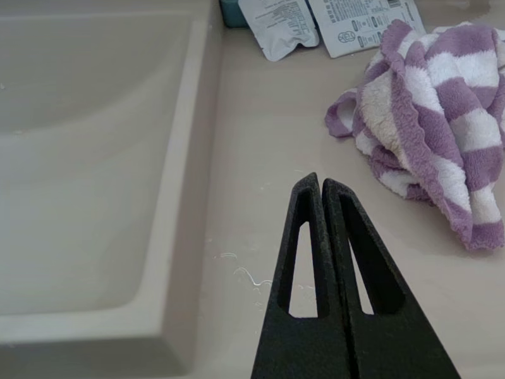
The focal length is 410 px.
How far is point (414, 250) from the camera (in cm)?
29.4
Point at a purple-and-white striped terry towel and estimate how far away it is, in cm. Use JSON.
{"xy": [435, 113], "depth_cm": 27.5}
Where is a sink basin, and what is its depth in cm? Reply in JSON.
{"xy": [44, 281], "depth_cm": 31.9}
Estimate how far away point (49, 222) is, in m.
0.361
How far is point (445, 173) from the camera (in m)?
0.270
